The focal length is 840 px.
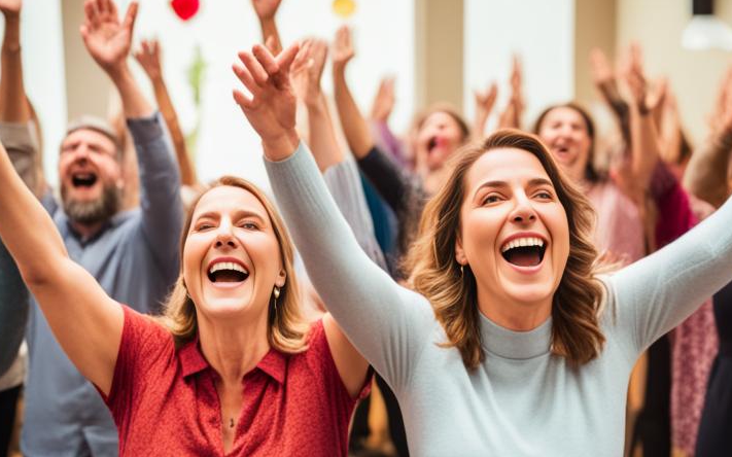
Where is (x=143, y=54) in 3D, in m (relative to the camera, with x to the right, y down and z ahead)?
(-0.58, -0.46, 2.20)

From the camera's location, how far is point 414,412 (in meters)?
1.22

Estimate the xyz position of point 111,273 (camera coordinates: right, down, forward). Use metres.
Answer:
(-0.61, 0.11, 2.03)

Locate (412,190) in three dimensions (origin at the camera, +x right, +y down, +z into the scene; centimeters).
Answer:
(13, -10, 233)

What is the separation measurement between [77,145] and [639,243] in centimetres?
167

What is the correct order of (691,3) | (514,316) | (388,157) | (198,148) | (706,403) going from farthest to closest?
(198,148) > (691,3) > (388,157) > (706,403) > (514,316)

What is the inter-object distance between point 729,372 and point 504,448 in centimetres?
95

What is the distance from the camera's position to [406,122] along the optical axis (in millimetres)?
5249

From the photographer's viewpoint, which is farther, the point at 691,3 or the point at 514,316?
the point at 691,3

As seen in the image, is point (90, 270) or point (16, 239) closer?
point (16, 239)

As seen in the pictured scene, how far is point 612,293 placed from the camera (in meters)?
1.30

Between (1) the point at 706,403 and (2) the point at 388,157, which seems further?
(2) the point at 388,157

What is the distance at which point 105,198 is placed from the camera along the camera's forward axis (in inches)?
83.7

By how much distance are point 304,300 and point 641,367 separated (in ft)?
8.04

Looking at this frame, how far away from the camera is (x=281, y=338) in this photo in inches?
54.9

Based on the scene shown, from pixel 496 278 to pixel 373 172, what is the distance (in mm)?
1118

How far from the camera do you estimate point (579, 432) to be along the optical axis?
1.17m

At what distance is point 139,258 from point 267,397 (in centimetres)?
83

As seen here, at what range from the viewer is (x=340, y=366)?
4.47ft

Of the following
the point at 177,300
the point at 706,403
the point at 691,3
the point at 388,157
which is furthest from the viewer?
the point at 691,3

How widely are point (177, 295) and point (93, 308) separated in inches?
7.8

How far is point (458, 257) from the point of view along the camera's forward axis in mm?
1339

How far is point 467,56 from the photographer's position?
514 centimetres
